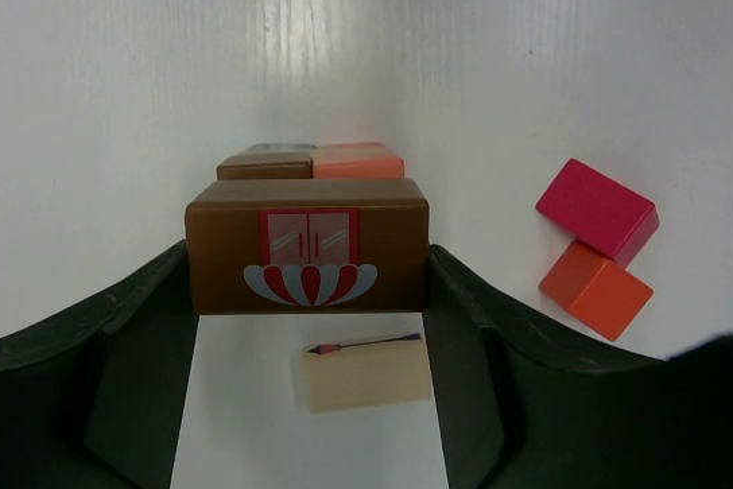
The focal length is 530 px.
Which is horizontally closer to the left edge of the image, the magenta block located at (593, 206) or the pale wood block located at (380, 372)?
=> the pale wood block
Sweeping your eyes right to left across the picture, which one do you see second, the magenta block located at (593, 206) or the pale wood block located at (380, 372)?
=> the pale wood block
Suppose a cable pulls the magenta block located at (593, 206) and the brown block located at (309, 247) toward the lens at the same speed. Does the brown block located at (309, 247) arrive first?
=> yes
